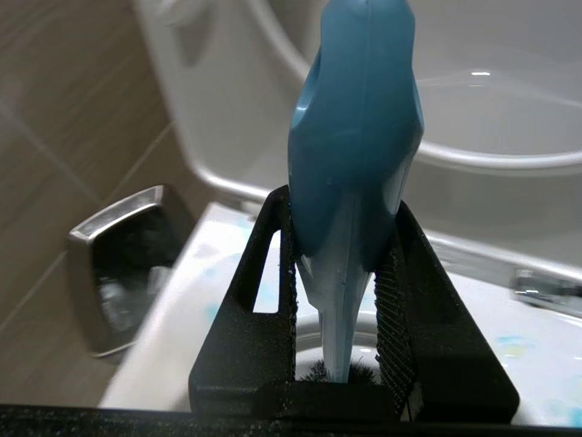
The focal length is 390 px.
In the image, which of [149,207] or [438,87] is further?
[149,207]

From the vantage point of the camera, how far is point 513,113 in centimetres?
18.7

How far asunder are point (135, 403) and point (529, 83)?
12.45 inches

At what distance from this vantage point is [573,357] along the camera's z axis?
23.9cm

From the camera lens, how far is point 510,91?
0.182m

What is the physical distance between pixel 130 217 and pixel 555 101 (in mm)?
531

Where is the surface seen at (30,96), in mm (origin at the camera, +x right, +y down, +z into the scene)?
(-320, -150, 479)

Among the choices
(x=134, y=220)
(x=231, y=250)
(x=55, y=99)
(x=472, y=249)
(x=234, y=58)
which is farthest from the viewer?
(x=134, y=220)

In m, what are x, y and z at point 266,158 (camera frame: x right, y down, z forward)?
(-0.017, -0.042, 0.275)

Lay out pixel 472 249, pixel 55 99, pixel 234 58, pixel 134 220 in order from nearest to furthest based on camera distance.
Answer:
pixel 234 58 < pixel 472 249 < pixel 55 99 < pixel 134 220

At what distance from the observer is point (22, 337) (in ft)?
1.811

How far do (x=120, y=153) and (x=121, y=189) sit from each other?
0.199 feet

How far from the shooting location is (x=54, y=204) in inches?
21.27

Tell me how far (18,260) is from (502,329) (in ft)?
1.867

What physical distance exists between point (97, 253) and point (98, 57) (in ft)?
0.904

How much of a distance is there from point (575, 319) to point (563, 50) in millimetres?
179

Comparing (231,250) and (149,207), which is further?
(149,207)

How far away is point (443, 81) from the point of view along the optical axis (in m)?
0.192

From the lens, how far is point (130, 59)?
590 mm

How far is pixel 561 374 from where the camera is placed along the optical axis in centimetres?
23.6

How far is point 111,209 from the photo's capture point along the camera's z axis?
0.569 m

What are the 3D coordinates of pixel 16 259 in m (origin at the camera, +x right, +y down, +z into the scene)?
(-0.364, 0.054, 0.515)

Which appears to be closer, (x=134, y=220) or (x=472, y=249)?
(x=472, y=249)
